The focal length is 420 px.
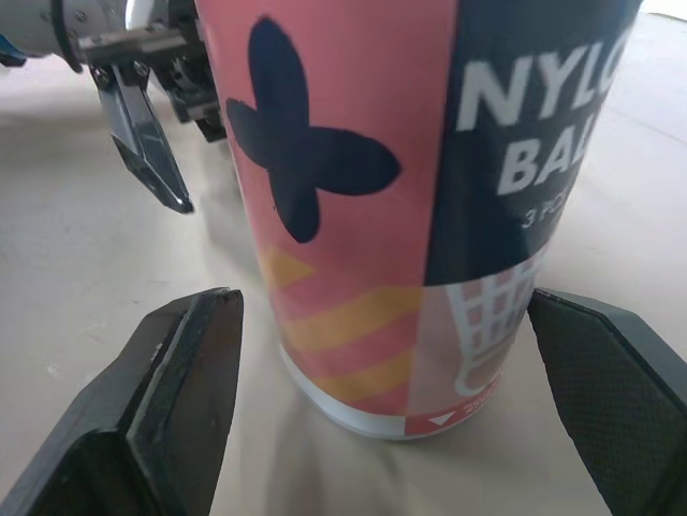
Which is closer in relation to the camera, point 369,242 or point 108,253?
point 369,242

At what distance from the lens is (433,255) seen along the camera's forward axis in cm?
6.4

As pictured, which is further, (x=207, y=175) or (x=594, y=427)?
(x=207, y=175)

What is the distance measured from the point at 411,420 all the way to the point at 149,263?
0.342ft

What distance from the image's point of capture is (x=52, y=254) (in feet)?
0.502

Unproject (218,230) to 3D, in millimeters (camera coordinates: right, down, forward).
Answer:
(-49, -11, 160)

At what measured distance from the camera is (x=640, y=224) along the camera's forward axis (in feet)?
0.494

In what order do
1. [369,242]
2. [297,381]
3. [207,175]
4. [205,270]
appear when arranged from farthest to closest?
[207,175] → [205,270] → [297,381] → [369,242]

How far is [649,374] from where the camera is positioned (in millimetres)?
62

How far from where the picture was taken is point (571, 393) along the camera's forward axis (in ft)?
0.266

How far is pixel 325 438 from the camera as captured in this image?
10.3cm

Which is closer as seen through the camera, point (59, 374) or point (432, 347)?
point (432, 347)

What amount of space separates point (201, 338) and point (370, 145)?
0.042m

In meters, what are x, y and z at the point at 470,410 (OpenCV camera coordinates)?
(0.030, 0.037, 0.101)

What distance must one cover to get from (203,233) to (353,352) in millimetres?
98

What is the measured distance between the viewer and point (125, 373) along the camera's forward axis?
6.0cm

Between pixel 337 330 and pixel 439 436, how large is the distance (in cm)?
4.4

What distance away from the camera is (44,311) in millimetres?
132

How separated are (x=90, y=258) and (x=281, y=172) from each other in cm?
12.0

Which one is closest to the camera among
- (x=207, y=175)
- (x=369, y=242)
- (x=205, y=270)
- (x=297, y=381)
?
(x=369, y=242)

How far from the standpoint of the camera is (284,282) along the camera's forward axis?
0.266 feet

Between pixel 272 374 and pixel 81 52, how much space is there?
133mm

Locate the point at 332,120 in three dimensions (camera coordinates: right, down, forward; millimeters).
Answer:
(-2, -18, 54)
